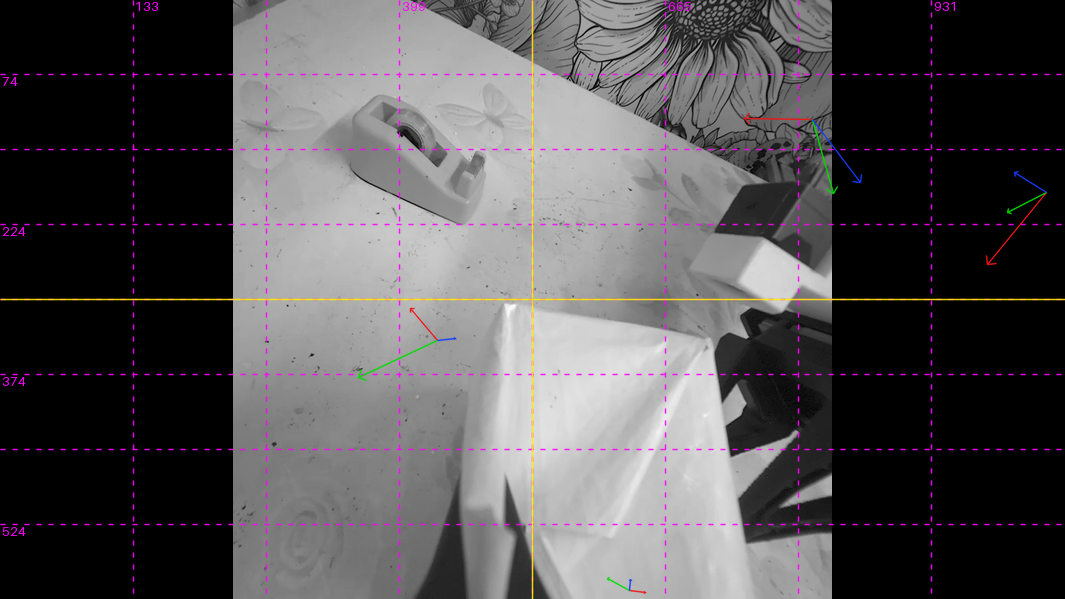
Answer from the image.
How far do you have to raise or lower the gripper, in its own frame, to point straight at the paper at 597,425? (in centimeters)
Looks like 0.6cm up.
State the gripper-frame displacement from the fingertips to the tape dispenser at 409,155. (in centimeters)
That's 5.6cm to the left, 5.5cm up and 23.2cm forward.
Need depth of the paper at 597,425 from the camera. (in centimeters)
Estimated at 10.3cm.
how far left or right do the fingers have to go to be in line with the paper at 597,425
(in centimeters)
For the paper at 597,425: 3.6cm to the right.
